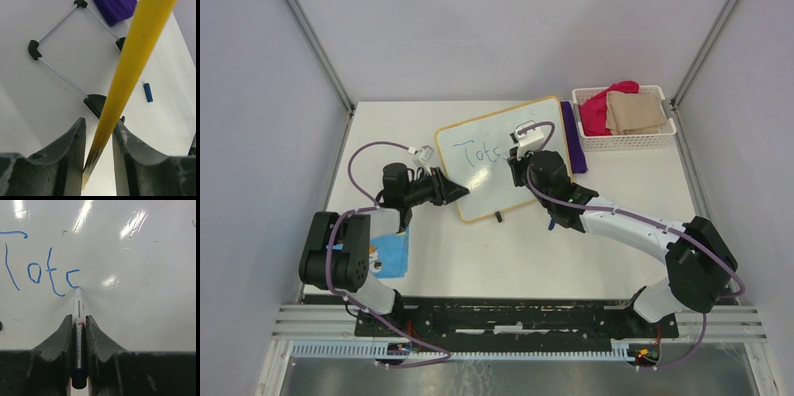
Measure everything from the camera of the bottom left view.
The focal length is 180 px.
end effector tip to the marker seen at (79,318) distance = 0.6 inches
